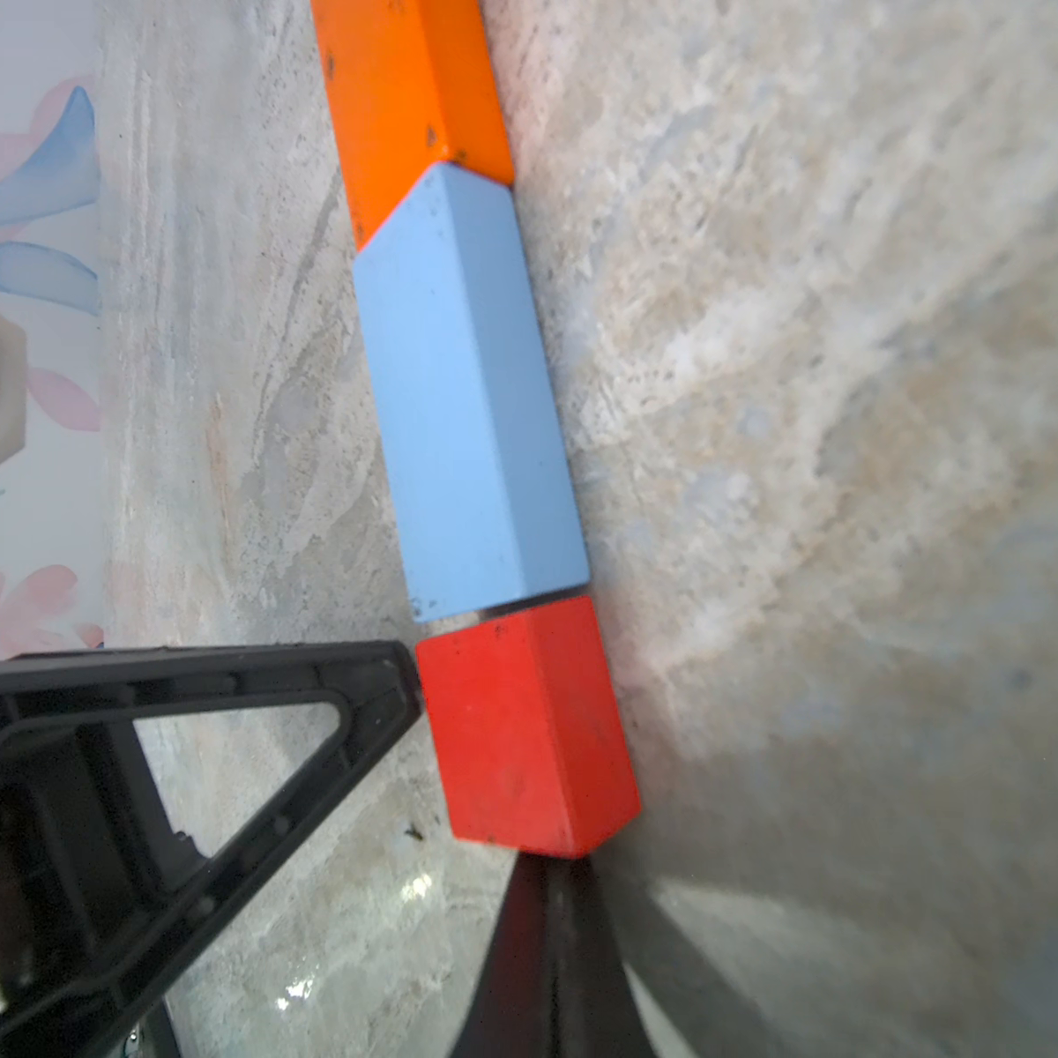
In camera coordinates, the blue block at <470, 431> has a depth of 3 in.
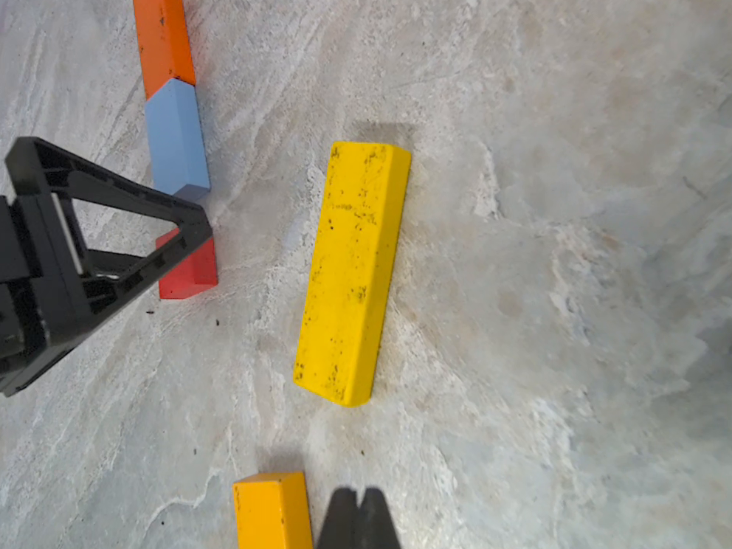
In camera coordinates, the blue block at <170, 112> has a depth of 10 in.
